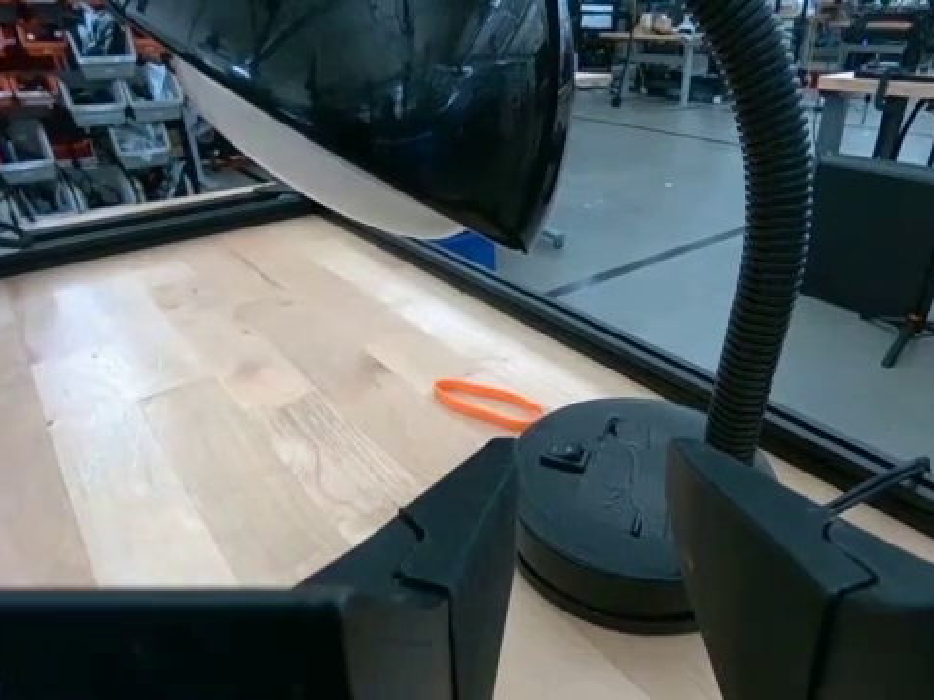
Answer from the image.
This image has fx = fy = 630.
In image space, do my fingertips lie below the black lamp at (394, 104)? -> Yes.
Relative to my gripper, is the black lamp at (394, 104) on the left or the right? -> left
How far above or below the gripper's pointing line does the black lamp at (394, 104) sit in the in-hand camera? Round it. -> Around 2 in up, I think.
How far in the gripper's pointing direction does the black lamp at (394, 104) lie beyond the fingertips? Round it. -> 3 in.
